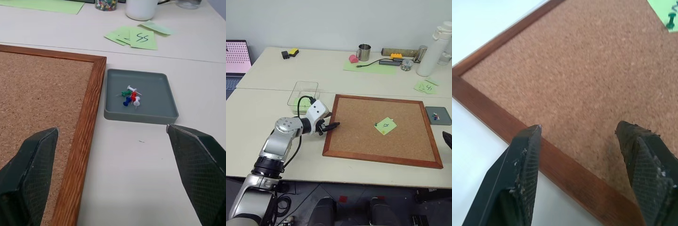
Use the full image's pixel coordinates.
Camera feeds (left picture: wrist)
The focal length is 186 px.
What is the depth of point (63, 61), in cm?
27.9
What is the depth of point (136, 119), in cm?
21.7
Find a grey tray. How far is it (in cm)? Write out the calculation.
Position in the image: (154, 94)
Edges: (105, 93), (173, 100)
Span in the image = √((173 − 105)² + (100 − 93)²) = 68 px
Physical span ≈ 8.9 cm
Distance = focal length × physical span ÷ span in the image = 186 × 8.9 ÷ 68 = 24.3 cm
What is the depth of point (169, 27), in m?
0.428
